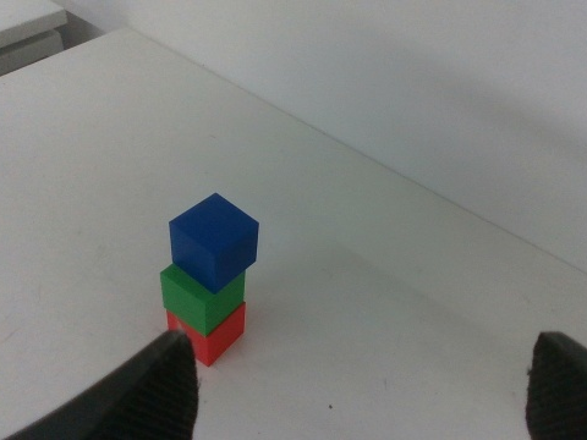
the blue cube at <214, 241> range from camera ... 17.0 inches
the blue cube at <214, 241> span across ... 2.7 inches
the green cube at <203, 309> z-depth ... 17.9 inches
